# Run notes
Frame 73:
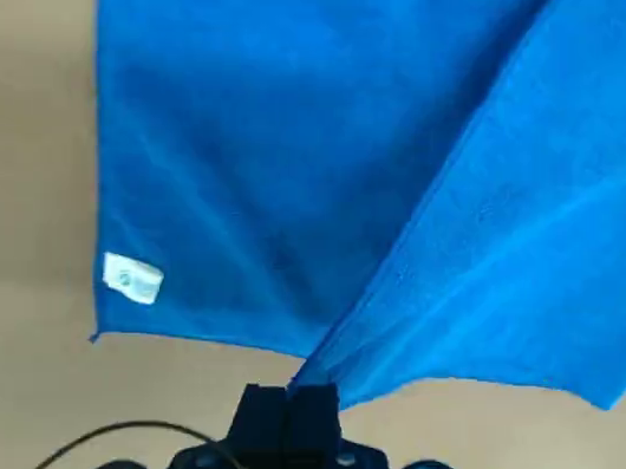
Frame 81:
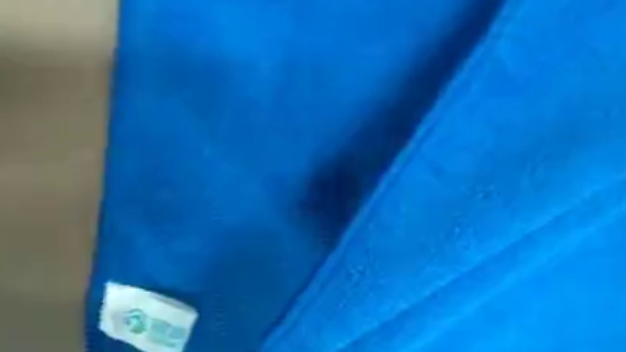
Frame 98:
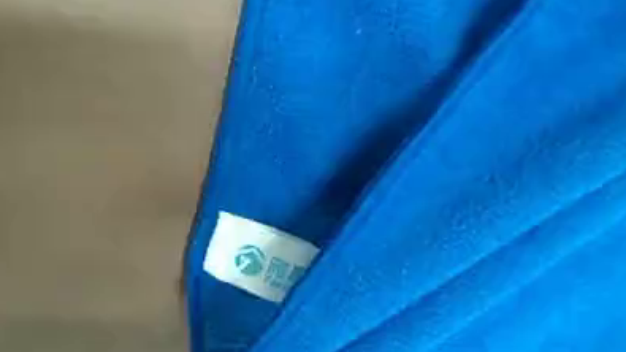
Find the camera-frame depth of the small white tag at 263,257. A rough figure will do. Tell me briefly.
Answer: About 19 cm from the camera.
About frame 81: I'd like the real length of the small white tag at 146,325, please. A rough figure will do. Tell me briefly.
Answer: 3 cm end to end.
